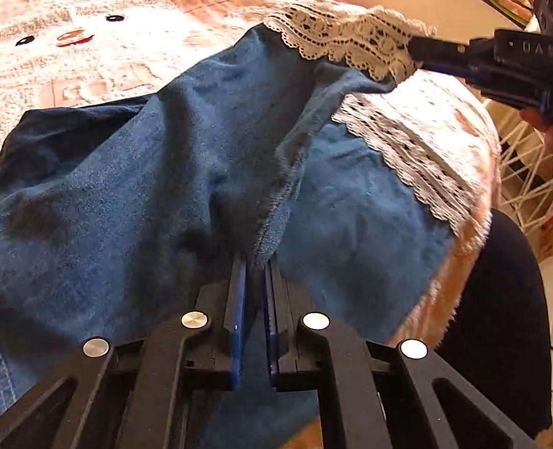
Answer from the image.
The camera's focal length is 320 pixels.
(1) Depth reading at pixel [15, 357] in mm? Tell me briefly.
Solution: The camera sees pixel [15, 357] at a depth of 88 millimeters.
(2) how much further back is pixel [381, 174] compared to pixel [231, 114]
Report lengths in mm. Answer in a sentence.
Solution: Seen from the camera, pixel [381, 174] lies further off than pixel [231, 114] by about 51 millimeters.
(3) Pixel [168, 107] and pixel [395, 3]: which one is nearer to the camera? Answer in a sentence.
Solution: Of pixel [168, 107] and pixel [395, 3], the lower depth value goes to pixel [168, 107].
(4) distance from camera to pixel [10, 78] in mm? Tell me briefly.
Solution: The distance from the camera to pixel [10, 78] is 183 millimeters.
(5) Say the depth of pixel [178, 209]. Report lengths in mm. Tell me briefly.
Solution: Judging by eye, pixel [178, 209] is 135 millimeters from the camera.
